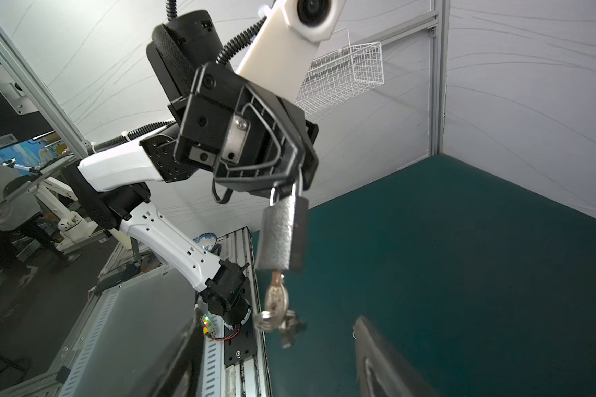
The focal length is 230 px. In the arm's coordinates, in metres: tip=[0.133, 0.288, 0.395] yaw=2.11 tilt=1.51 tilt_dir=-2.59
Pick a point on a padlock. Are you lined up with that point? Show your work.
Padlock: at (282, 238)
Going straight down, the gripper lands at: (276, 330)
Gap right in the image ≈ 0.011 m
Gap up in the image ≈ 0.018 m
Image right, in the arm's axes = (cos(yaw), sin(yaw)) = (cos(2.11), sin(2.11)) = (-0.513, 0.858)
Image up, in the arm's axes = (-sin(yaw), cos(yaw)) = (-0.858, -0.513)
Move = gap right × image right + gap up × image up = 0.011 × (-0.513, 0.858) + 0.018 × (-0.858, -0.513) = (-0.021, 0.000) m
Goal = tip + move = (0.133, 0.288) + (-0.021, 0.000) = (0.112, 0.288) m
Length of the move = √((-0.021)² + 0.000²) = 0.021 m
Lined up (within 0.02 m)? 0.021 ≥ 0.02, so no
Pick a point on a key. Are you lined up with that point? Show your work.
Key: at (276, 295)
Going straight down, the gripper lands at: (276, 330)
Gap right in the image ≈ 0.003 m
Gap up in the image ≈ 0.009 m
Image right, in the arm's axes = (cos(yaw), sin(yaw)) = (cos(2.11), sin(2.11)) = (-0.513, 0.858)
Image up, in the arm's axes = (-sin(yaw), cos(yaw)) = (-0.858, -0.513)
Move = gap right × image right + gap up × image up = 0.003 × (-0.513, 0.858) + 0.009 × (-0.858, -0.513) = (-0.009, -0.002) m
Goal = tip + move = (0.133, 0.288) + (-0.009, -0.002) = (0.124, 0.286) m
Length of the move = √((-0.009)² + (-0.002)²) = 0.009 m
Lined up (within 0.02 m)? 0.009 < 0.02, so yes
